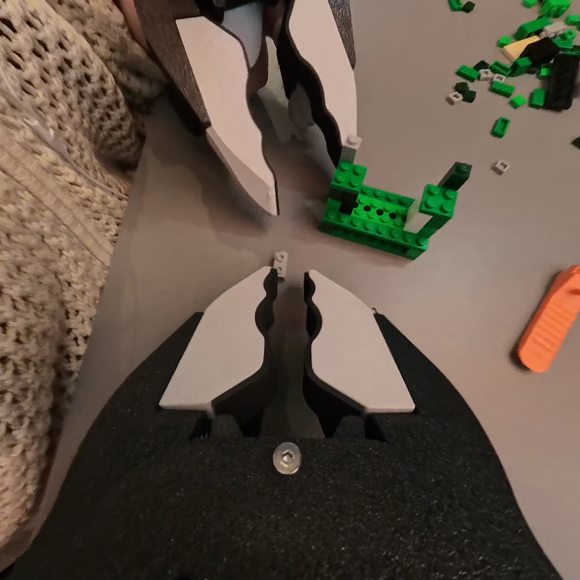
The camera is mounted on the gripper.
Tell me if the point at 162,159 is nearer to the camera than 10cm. nope
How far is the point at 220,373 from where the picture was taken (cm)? I'd estimate 7cm.
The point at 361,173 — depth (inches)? About 5in.
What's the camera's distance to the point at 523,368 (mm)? About 140mm from the camera.
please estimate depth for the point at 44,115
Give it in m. Roughly 0.12m from the viewpoint.
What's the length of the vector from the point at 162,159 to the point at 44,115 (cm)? Roughly 7cm.
